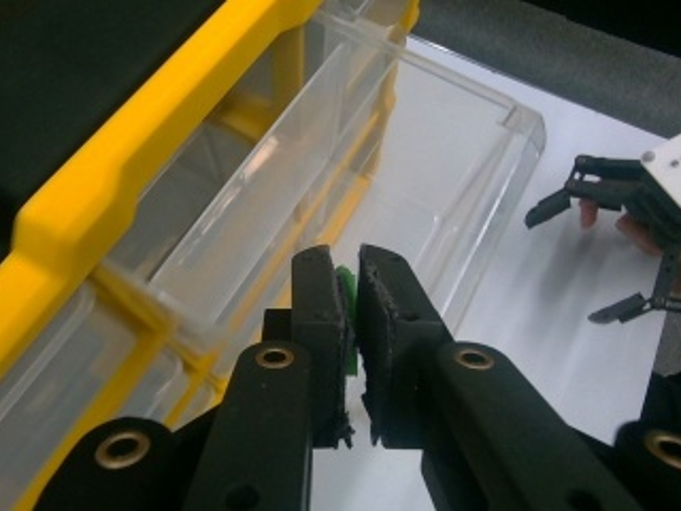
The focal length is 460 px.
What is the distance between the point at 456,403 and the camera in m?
0.065

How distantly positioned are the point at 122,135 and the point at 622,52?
1.831 m

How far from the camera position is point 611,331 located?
448 millimetres

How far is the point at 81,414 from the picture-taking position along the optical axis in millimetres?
170

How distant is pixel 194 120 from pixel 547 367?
400mm

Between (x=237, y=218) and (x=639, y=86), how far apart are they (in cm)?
171.4

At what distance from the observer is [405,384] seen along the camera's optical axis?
81mm

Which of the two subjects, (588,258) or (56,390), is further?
(588,258)

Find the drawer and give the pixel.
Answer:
(450, 182)

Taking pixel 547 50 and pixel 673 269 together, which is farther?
pixel 547 50

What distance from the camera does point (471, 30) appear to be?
155.4 cm

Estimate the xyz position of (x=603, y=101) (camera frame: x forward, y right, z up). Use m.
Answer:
(1.457, 0.793, 0.468)

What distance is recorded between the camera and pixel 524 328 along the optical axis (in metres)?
0.441

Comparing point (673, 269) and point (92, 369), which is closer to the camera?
point (92, 369)

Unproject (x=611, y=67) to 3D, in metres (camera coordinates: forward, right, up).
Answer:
(1.517, 0.851, 0.594)

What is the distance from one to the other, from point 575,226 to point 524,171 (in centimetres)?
38.6

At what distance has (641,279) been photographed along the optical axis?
47.3 cm

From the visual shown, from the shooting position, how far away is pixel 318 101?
17.4 centimetres
